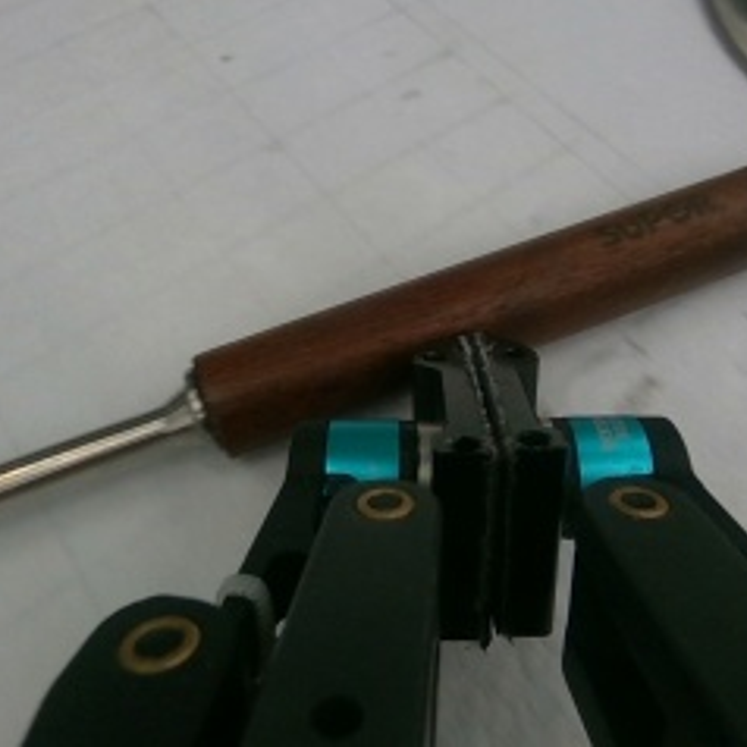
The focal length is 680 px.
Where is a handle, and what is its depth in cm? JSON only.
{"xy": [641, 252], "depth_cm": 11.5}
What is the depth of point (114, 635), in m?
0.055
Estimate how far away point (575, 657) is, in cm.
7.2
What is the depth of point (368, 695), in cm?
4.6
